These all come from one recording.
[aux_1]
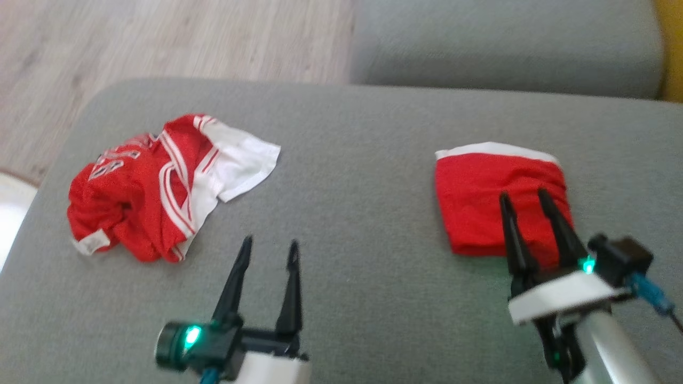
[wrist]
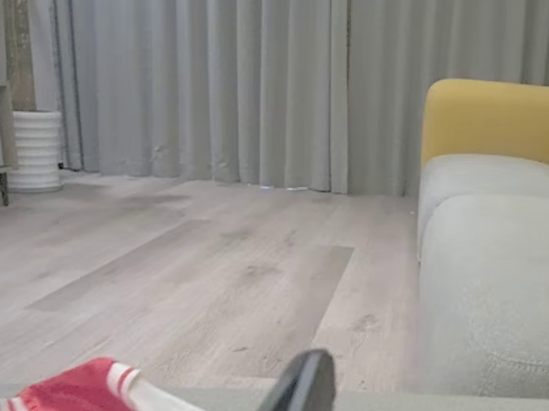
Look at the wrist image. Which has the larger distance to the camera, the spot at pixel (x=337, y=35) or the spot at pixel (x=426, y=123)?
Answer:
The spot at pixel (x=337, y=35)
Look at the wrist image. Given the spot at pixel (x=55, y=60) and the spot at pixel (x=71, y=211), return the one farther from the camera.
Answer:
The spot at pixel (x=55, y=60)
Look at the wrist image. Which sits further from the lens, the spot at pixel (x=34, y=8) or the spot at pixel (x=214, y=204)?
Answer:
The spot at pixel (x=34, y=8)
